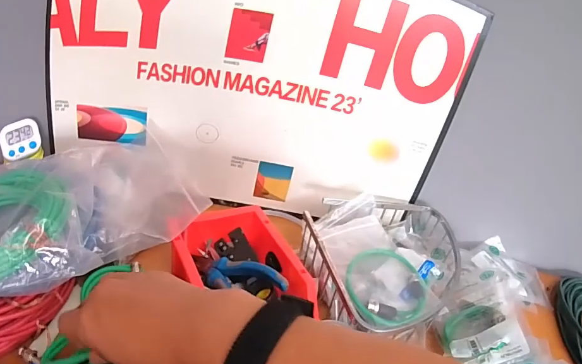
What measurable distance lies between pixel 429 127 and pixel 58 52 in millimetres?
544

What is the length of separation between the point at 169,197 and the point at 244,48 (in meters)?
0.226

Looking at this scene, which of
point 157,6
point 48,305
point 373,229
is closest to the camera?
point 48,305

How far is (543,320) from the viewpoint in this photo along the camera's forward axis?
56.1 centimetres

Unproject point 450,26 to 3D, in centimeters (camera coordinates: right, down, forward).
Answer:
(20.4, -21.8, 46.2)

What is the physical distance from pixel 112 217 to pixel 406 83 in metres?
0.414

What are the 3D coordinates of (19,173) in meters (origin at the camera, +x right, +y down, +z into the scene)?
(-0.320, -0.031, 0.386)

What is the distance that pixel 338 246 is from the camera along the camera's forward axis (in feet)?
1.633

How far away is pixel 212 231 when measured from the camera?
0.474 meters

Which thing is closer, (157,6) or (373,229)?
(157,6)

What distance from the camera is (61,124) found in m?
0.528

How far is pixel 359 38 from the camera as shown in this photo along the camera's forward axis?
47.9 centimetres

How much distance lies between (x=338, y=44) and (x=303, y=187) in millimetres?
226

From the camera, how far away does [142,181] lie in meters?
0.520

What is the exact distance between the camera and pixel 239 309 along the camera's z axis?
0.207m

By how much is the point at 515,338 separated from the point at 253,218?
1.191 feet

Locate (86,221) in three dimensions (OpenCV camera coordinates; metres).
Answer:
(-0.215, 0.031, 0.370)

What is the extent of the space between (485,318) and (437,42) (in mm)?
370

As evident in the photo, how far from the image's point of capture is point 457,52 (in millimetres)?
481

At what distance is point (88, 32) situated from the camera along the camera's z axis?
0.465 meters

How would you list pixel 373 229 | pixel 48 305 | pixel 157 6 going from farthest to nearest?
pixel 373 229
pixel 157 6
pixel 48 305
